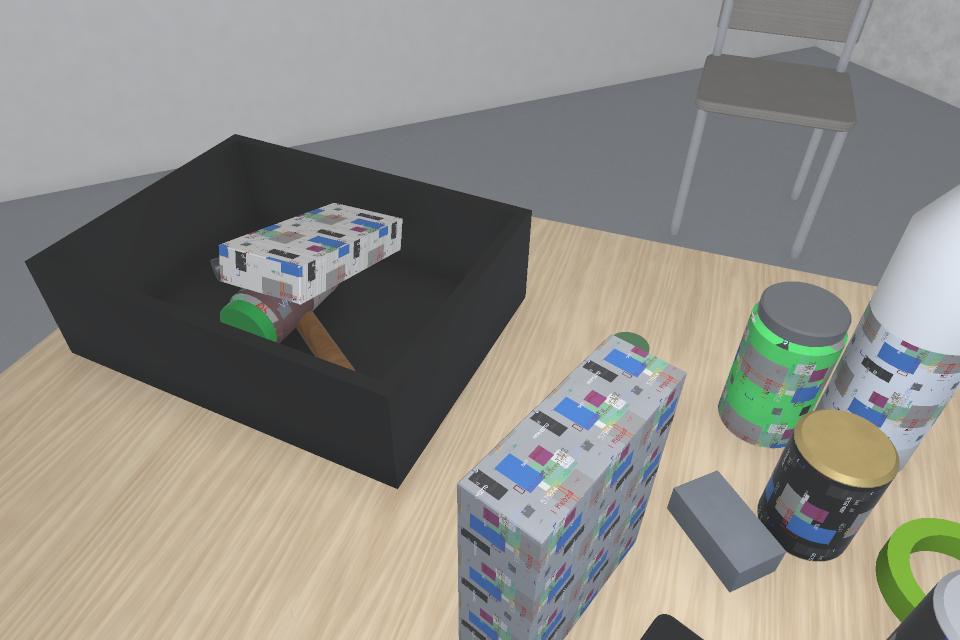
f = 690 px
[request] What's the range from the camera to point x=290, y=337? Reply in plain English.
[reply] Depth: 75.1 centimeters.
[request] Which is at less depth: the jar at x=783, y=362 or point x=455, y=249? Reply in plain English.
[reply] The jar at x=783, y=362, by the look of it.
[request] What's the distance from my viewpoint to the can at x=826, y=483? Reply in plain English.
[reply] Close to 50.1 centimeters.
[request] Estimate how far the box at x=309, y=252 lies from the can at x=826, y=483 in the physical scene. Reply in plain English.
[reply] Just about 47.0 centimeters.
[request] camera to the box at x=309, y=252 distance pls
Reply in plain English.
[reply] Estimated at 63.9 centimeters.
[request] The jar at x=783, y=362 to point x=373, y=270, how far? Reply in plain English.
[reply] Roughly 47.9 centimeters.
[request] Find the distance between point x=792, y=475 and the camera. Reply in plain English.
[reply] Somewhere near 52.8 centimeters.
